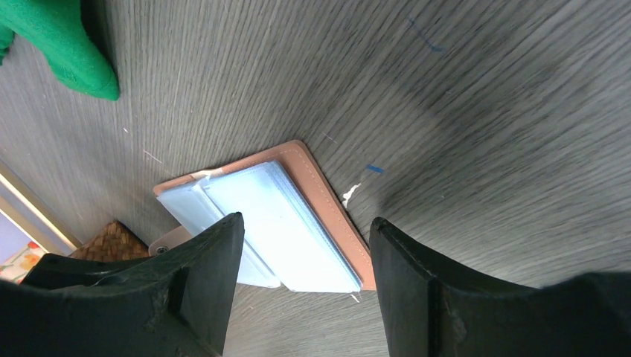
What's the depth of the spot at x=316, y=123 in this frame? Use cm. Reply in plain English. I'd estimate 13.5 centimetres.
What depth would a depth sensor at the camera report for the spot at x=349, y=145? Use cm. Reply in plain English. I'd estimate 13.4 centimetres.
How far is the spot at x=367, y=287 from me, looking through this camera? Use cm. Reply in plain English. I'd say 18.9 centimetres.
Range to the spot at x=538, y=153? Use cm. Reply in plain English. It's roughly 9.9 centimetres from the lens.
The spot at x=534, y=261 or the spot at x=396, y=25: which one is nearer the camera? Reply in plain English. The spot at x=396, y=25 is nearer.
how far apart the spot at x=385, y=238 and the spot at x=396, y=25
Use cm. Reply in plain English. I'd say 7.1 centimetres.
Can you measure the spot at x=349, y=145 to the spot at x=316, y=123? Use cm. Reply in plain English. About 1.7 centimetres apart.
How long would a straight line from the spot at x=367, y=287 to the spot at x=534, y=261 be? Use cm. Reply in plain English. About 8.9 centimetres.
